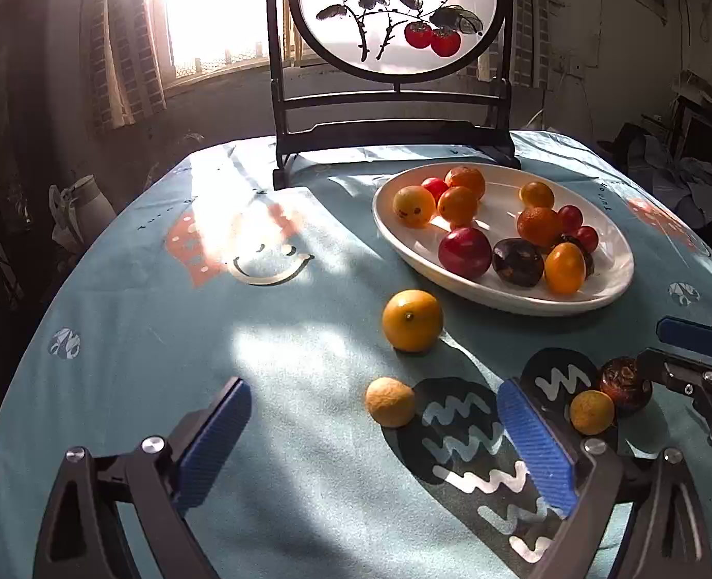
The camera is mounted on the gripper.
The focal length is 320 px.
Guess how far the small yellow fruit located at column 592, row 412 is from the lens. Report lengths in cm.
13.0cm.
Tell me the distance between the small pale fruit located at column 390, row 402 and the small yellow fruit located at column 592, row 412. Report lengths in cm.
11.6cm.
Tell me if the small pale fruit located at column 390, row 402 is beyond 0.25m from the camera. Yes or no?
No.
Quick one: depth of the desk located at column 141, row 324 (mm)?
214mm.
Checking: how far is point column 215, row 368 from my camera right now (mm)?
189mm.
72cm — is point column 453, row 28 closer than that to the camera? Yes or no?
Yes.
